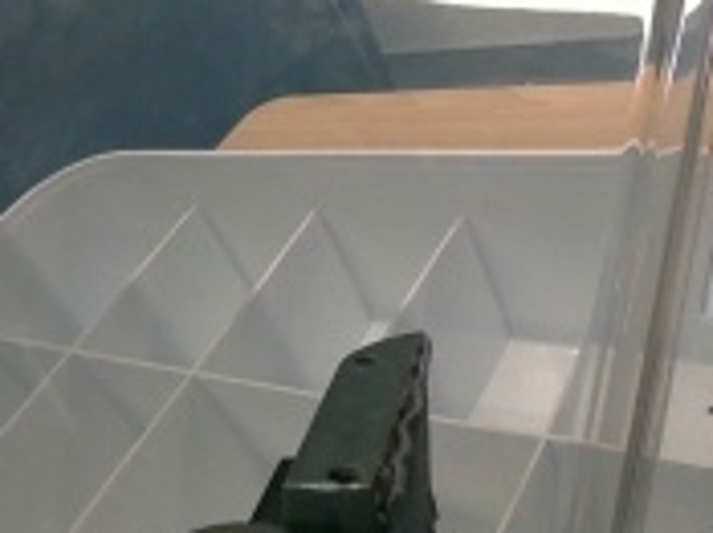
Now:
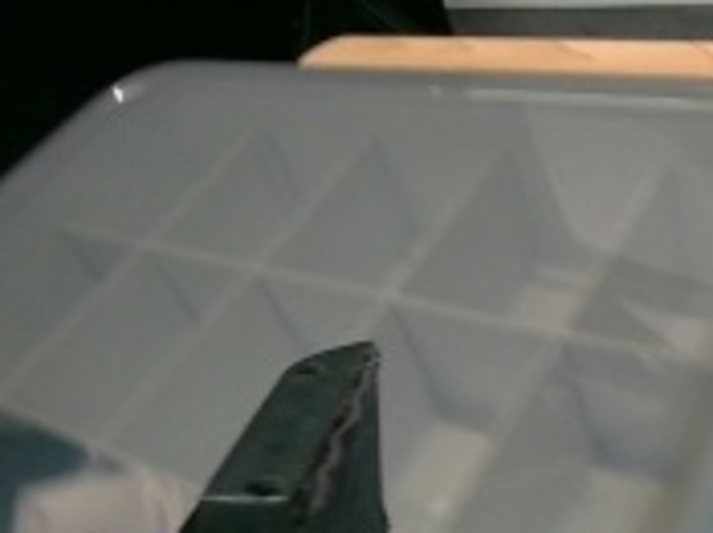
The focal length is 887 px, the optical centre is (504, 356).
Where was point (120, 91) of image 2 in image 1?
[48, 184]
